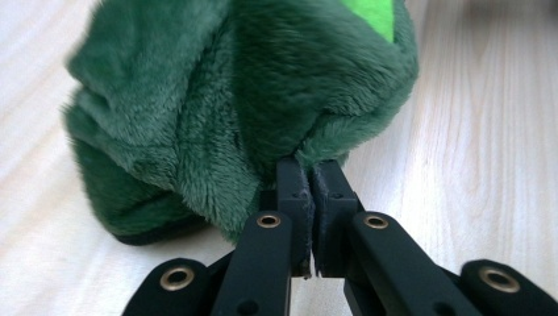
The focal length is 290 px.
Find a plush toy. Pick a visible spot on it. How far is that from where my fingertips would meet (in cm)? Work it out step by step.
Where the fingertips would meet: pixel (303, 177), depth ≈ 11.4 cm
Plush toy: pixel (217, 112), depth ≈ 9.3 cm
Forward = object depth - fingertip depth = 9.3 - 11.4 = -2.1 cm
Right of the fingertips ≈ -2.9 cm
Down from the fingertips ≈ -2.2 cm
Distance = √(forward² + right² + down²) = √((-2.1)² + (-2.9)² + (-2.2)²) = 4.2 cm
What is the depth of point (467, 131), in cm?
16.3
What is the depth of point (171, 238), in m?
0.119
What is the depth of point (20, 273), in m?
0.116
